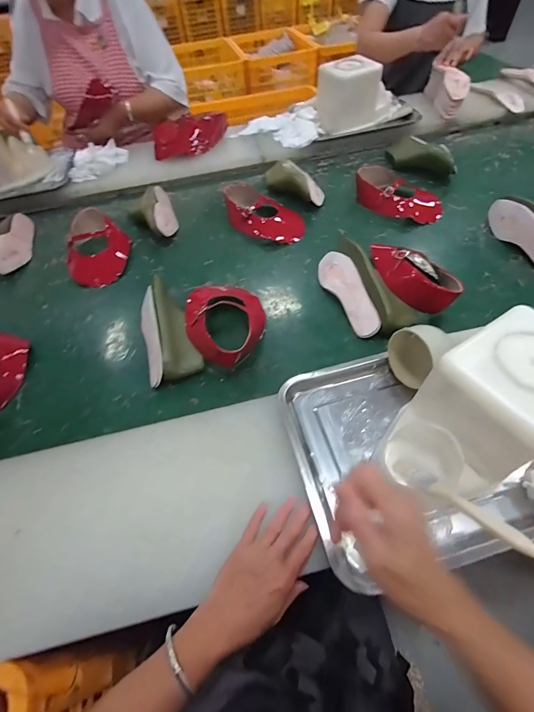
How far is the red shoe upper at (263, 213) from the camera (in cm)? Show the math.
Edge pixels: (222, 190), (302, 237)
True size ≈ 24.4 cm
Size in pixels = √((302 - 222)² + (237 - 190)²) = 93 px
Focal length ≈ 320 px
Depth = focal length × true size / size in pixels = 320 × 24.4 / 93 = 84.0 cm
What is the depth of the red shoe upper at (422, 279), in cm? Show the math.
Edge pixels: (371, 245), (451, 304)
True size ≈ 20.1 cm
Size in pixels = √((451 - 371)² + (304 - 245)²) = 99 px
Depth = focal length × true size / size in pixels = 320 × 20.1 / 99 = 65.0 cm
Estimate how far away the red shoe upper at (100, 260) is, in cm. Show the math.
Edge pixels: (93, 208), (93, 288)
True size ≈ 20.3 cm
Size in pixels = 288 - 208 = 80 px
Depth = focal length × true size / size in pixels = 320 × 20.3 / 80 = 81.2 cm
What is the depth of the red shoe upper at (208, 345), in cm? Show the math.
Edge pixels: (225, 286), (225, 369)
True size ≈ 16.3 cm
Size in pixels = 369 - 286 = 83 px
Depth = focal length × true size / size in pixels = 320 × 16.3 / 83 = 62.8 cm
